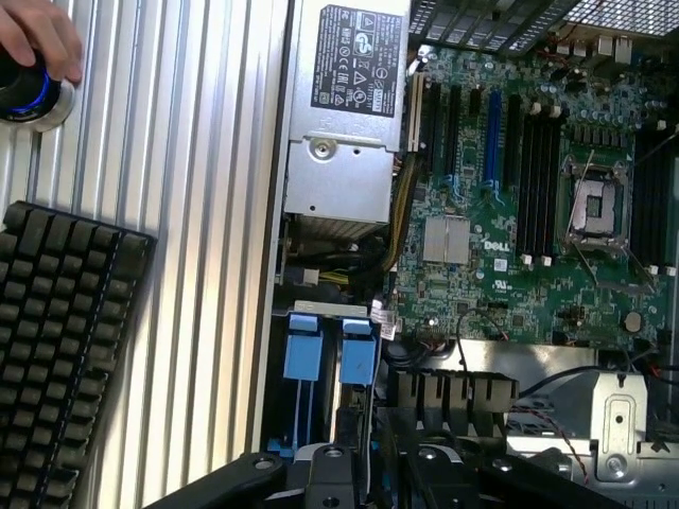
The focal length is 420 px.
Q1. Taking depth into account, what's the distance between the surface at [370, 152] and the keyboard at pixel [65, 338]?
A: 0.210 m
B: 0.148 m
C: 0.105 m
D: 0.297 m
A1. D

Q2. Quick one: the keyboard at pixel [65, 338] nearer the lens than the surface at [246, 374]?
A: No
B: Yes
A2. B

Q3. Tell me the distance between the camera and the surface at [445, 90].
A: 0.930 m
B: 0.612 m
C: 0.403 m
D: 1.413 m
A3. C

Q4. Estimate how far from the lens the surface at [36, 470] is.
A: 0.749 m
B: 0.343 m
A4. B

